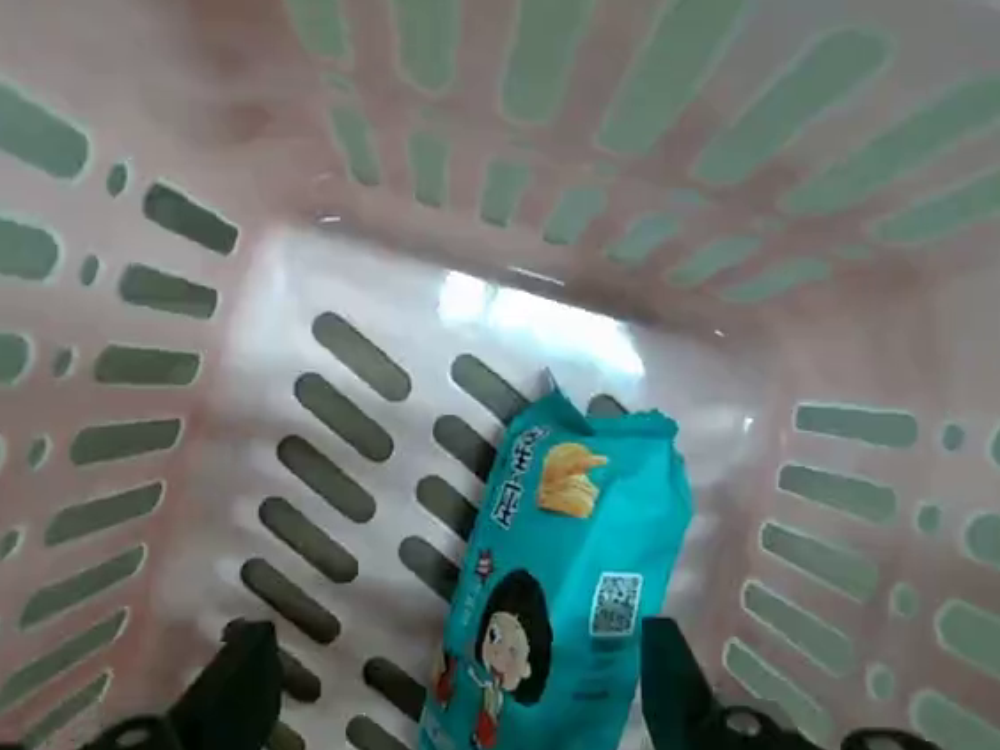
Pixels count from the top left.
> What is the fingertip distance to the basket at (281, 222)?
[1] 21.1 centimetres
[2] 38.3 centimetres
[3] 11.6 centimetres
3
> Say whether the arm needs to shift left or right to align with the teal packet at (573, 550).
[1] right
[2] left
1
